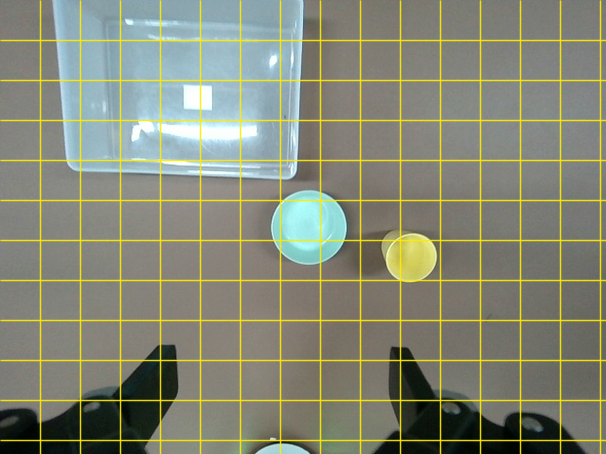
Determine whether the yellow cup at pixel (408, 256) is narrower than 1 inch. No
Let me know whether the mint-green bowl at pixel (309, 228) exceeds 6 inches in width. No
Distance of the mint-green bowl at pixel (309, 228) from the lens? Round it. 25 inches
